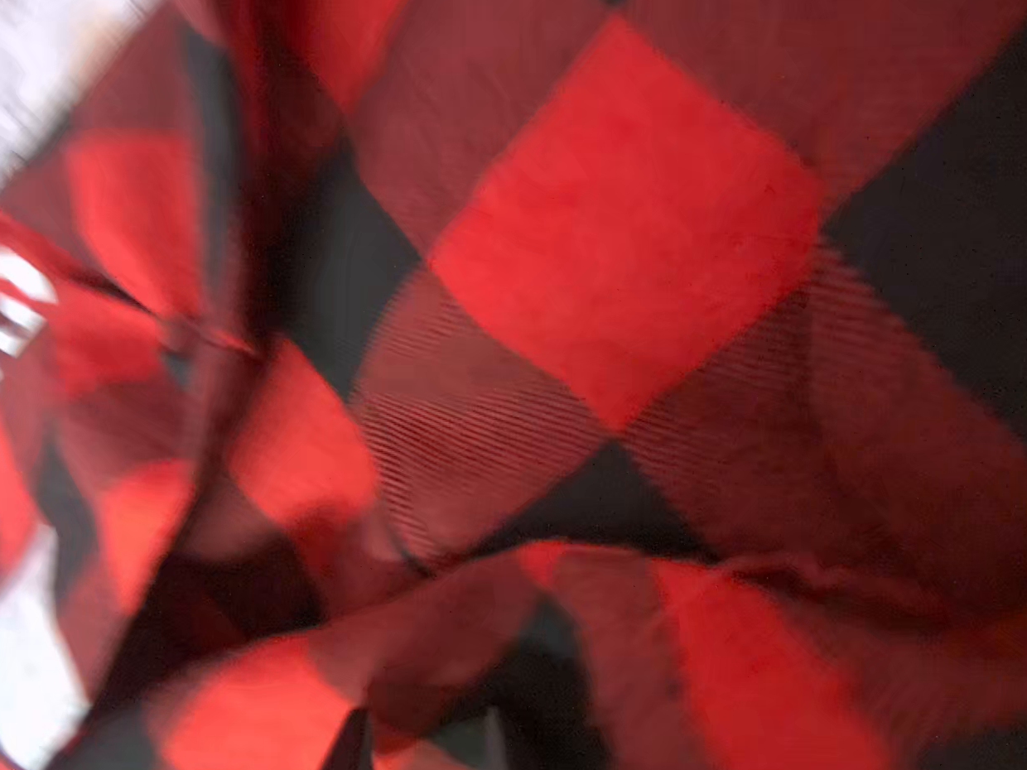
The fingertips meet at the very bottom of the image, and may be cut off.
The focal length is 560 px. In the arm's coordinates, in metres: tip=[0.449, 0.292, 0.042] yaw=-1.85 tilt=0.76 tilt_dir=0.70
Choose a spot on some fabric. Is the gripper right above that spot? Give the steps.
Fabric: pixel (630, 360)
Where the gripper would land: (441, 731)
Error right in the picture ≈ 0.029 m
Error up in the picture ≈ 0.060 m
Picture right, in the arm's axes = (cos(yaw), sin(yaw)) = (cos(-1.85), sin(-1.85)) = (-0.276, -0.961)
Picture up, in the arm's axes = (-sin(yaw), cos(yaw)) = (0.961, -0.276)
Move = error right × picture right + error up × picture up = 0.029 × (-0.276, -0.961) + 0.060 × (0.961, -0.276) = (0.050, -0.044) m
Goal = tip + move = (0.449, 0.292) + (0.050, -0.044) = (0.499, 0.248) m
Distance to move = √(0.050² + (-0.044)²) = 0.067 m
Lined up (within 0.02 m)? 0.067 ≥ 0.02, so no
